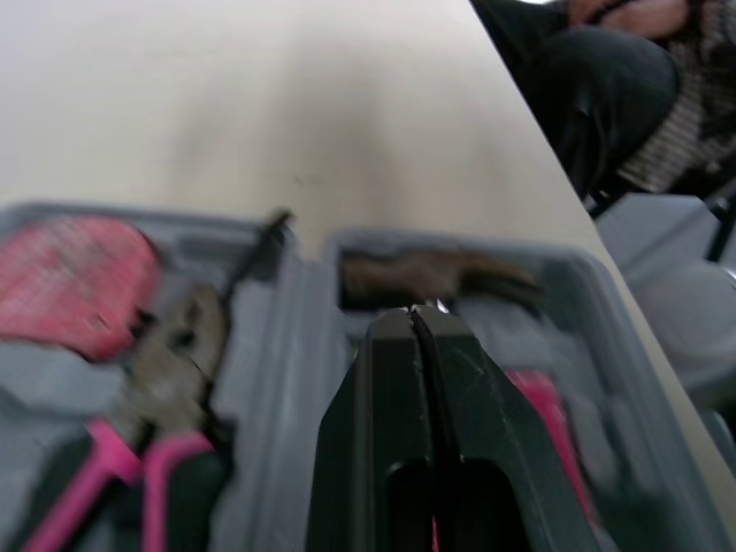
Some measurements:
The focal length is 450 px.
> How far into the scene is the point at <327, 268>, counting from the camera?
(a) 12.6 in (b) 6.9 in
(b) 6.9 in
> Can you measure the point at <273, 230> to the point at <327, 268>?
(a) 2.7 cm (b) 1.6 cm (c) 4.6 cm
(a) 2.7 cm
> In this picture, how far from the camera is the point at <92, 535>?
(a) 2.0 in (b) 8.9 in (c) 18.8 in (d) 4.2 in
(d) 4.2 in
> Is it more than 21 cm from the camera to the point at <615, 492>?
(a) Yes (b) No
(b) No
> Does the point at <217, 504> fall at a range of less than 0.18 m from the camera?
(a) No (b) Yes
(b) Yes
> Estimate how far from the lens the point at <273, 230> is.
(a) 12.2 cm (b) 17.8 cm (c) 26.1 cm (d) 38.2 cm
(b) 17.8 cm
